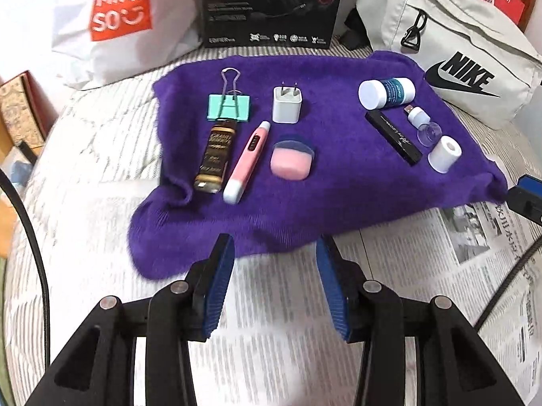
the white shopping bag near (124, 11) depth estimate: 19.5 cm
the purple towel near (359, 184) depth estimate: 21.2 cm
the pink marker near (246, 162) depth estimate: 19.8 cm
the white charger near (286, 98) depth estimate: 23.0 cm
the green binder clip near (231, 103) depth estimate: 23.7 cm
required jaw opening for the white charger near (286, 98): 2.7 cm
